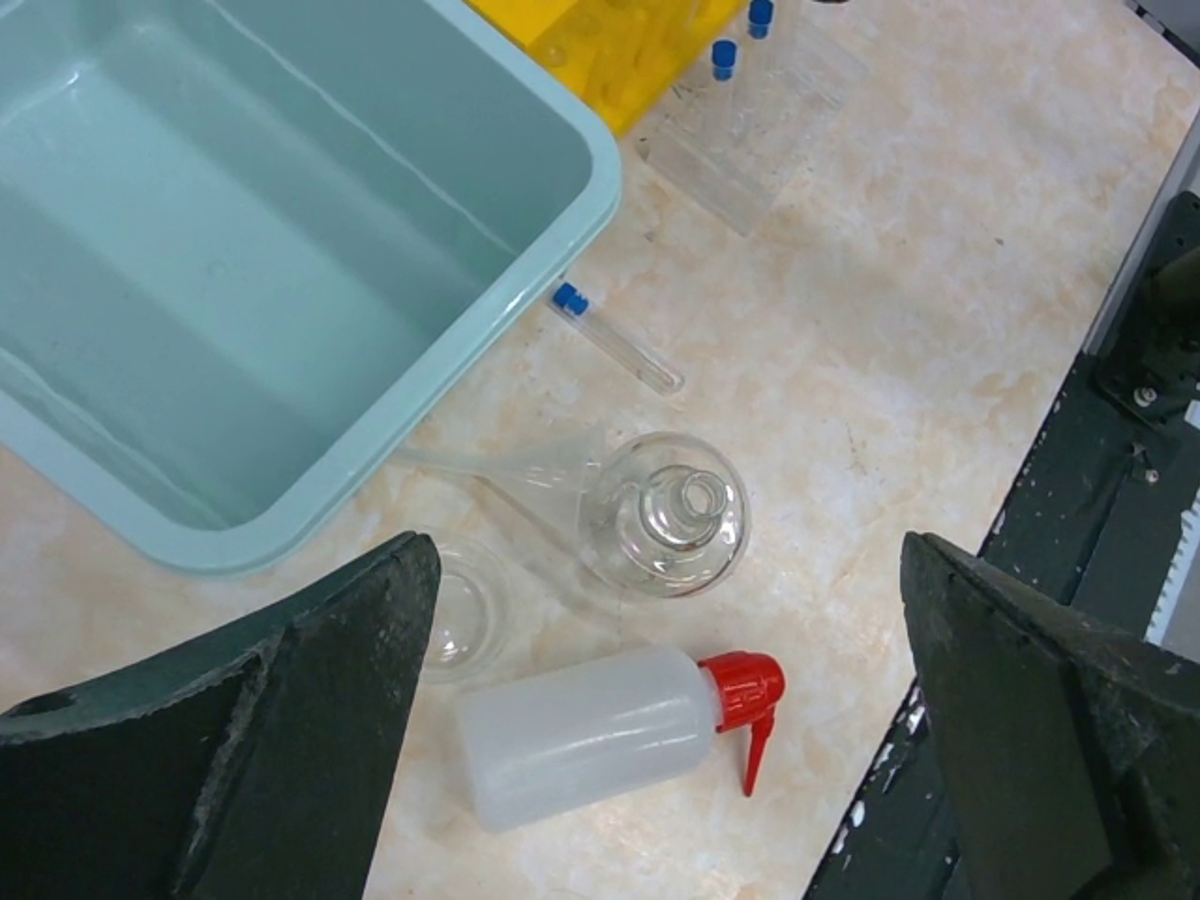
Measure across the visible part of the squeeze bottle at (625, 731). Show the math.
Physical span ≈ 14.4 cm
Endpoints: (463, 755), (773, 711)
Span in the image = √((773 − 463)² + (755 − 711)²) = 313 px
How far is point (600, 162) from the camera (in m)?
0.30
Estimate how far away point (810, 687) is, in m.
0.42
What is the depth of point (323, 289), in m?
0.40
